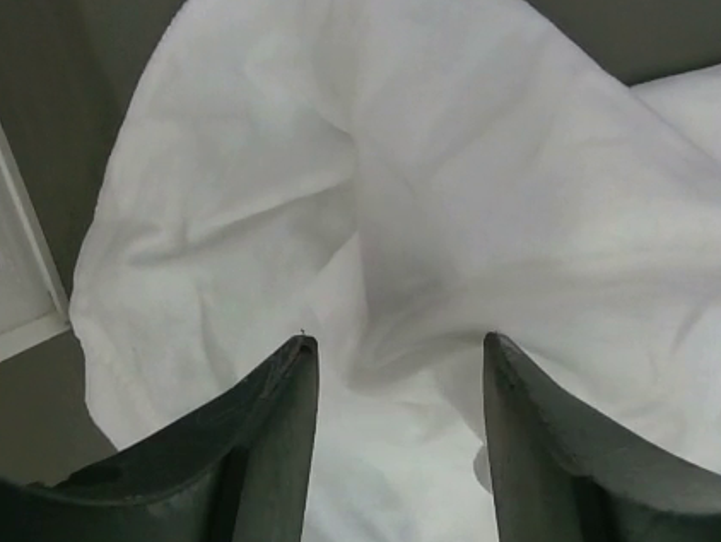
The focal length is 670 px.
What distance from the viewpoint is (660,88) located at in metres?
0.182

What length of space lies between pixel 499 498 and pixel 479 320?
0.221 ft

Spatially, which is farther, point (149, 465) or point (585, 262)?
point (585, 262)

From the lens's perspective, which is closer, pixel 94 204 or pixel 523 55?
pixel 523 55

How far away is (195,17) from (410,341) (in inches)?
4.12

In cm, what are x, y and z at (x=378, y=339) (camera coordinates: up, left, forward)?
(-1.9, -0.5, 19.1)

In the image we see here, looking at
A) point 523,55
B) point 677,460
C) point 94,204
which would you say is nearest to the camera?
point 677,460

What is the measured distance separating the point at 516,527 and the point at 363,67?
0.401 ft

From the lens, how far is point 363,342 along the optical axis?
19.2cm

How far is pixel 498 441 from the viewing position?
0.409 ft

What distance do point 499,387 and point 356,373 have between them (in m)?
0.077

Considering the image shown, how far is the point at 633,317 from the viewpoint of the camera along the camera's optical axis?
180 millimetres

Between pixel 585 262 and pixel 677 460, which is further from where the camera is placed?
pixel 585 262

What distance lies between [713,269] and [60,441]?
0.669ft

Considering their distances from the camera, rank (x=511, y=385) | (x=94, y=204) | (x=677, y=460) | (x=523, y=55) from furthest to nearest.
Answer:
(x=94, y=204) > (x=523, y=55) > (x=511, y=385) > (x=677, y=460)

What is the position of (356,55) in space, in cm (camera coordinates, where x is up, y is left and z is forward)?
(5.7, 0.1, 17.8)

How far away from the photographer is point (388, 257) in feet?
0.612

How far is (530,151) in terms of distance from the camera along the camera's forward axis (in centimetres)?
17.2

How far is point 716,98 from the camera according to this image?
18.0 centimetres

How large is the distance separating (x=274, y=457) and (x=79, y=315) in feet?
0.398

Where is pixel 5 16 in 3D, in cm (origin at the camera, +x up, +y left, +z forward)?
(7.4, 10.3, 19.8)

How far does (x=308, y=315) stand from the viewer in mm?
193

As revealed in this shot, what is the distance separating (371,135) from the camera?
0.181 metres
